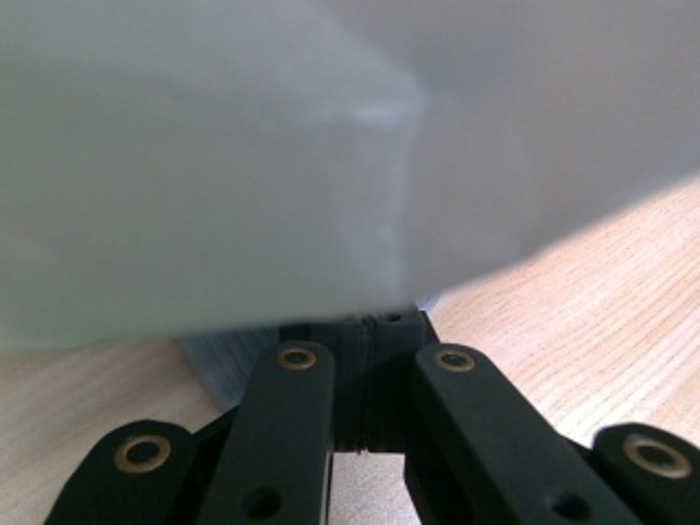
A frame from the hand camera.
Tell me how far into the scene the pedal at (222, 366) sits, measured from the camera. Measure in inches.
about 3.7in
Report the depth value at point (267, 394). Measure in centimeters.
about 6.6cm
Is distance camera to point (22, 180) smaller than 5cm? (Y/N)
N
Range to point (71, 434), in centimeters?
about 9.8cm
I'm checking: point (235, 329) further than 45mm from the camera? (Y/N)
Y
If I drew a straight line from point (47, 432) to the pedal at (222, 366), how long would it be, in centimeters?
about 4.3cm
